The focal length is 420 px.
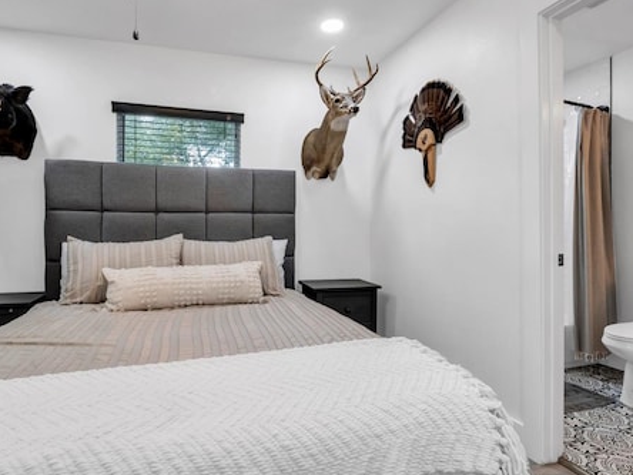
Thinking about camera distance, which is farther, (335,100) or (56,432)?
(335,100)

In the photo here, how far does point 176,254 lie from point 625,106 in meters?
3.67

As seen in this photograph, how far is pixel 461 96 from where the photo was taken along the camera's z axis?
104 inches

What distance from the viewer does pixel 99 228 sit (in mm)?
2890

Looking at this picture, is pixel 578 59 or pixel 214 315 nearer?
pixel 214 315

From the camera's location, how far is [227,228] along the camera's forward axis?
321 centimetres

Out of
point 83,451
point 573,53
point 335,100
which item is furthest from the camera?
point 573,53

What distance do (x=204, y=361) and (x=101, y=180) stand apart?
2.18 meters

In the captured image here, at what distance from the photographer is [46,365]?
1284mm

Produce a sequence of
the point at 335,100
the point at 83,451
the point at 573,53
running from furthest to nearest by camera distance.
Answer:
the point at 573,53
the point at 335,100
the point at 83,451

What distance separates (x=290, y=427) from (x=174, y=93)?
2.93 meters

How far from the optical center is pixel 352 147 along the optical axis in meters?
3.67

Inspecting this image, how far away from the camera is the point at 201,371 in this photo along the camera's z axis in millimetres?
1173

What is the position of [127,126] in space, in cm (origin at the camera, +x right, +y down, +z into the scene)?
(-144, -85, 309)

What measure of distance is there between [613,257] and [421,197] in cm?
176

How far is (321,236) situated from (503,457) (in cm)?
260

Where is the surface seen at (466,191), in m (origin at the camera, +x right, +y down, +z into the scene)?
(0.92, -0.28, 2.61)

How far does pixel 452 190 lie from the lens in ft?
8.97

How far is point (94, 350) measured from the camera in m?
1.46

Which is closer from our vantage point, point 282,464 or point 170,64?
point 282,464

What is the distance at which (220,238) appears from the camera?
3191 mm

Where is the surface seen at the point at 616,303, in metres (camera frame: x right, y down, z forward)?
(2.44, 0.54, 3.54)

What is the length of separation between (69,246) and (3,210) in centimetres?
67
